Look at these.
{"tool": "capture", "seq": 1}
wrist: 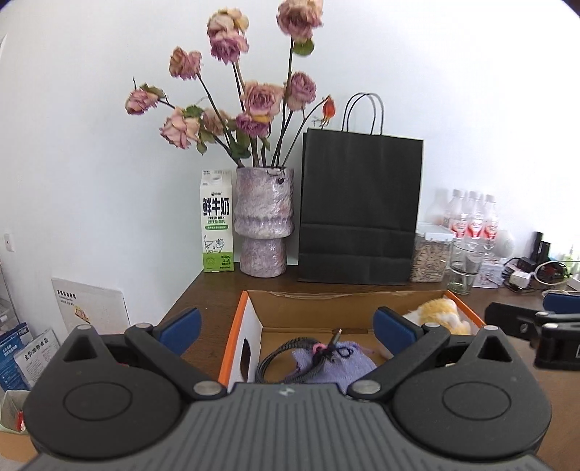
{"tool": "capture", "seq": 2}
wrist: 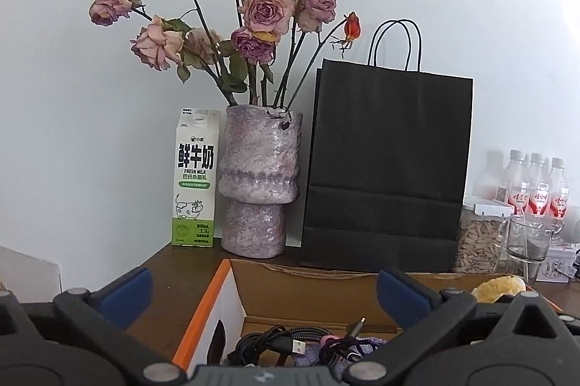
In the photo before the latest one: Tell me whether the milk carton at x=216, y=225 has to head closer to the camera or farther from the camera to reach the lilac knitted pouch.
Closer.
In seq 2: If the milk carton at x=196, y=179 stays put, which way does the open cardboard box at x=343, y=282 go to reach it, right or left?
Left.
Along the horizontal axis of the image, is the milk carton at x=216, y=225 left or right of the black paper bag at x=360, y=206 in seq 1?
Left.
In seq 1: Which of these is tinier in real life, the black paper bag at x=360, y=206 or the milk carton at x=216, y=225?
The milk carton.
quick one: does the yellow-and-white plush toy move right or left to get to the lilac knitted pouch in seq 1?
Left.
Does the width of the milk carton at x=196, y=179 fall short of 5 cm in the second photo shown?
No.
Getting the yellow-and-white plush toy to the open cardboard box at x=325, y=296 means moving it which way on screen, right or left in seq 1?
Left.
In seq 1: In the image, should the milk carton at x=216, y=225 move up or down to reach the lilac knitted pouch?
Down.
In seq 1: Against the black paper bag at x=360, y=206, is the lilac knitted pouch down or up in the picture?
Down.
